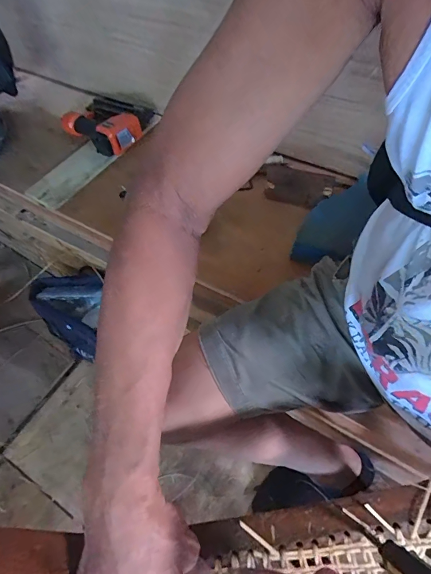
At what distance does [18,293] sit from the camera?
99.4cm

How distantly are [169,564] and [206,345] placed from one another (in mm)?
241

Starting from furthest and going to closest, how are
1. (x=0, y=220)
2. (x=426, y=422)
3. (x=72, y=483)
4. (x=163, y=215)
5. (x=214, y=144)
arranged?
1. (x=0, y=220)
2. (x=72, y=483)
3. (x=426, y=422)
4. (x=163, y=215)
5. (x=214, y=144)

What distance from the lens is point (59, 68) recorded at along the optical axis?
0.985 meters

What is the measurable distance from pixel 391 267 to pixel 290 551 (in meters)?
0.274

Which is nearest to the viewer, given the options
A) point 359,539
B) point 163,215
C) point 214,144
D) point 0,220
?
point 214,144

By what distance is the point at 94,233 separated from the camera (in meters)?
0.748

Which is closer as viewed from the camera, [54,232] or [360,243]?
[360,243]

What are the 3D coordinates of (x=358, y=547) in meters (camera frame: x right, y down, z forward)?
(0.128, 0.233, 0.330)

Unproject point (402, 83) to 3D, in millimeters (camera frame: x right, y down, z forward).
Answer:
(98, -107, 194)

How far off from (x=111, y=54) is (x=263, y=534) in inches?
36.83

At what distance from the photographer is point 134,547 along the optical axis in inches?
9.69

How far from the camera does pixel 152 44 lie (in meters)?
0.784

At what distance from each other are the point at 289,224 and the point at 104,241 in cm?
37.2

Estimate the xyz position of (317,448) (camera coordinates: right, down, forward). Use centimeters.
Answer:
(16.5, 26.1, 59.7)

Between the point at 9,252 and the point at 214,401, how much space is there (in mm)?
908

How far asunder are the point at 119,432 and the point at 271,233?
0.493m

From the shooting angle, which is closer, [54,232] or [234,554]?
[234,554]

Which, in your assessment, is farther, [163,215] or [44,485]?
[44,485]

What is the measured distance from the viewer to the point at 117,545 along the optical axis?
0.245 metres

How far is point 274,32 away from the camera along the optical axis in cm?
20.7

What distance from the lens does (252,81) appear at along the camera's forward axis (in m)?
0.225

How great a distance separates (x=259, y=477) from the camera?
2.462ft
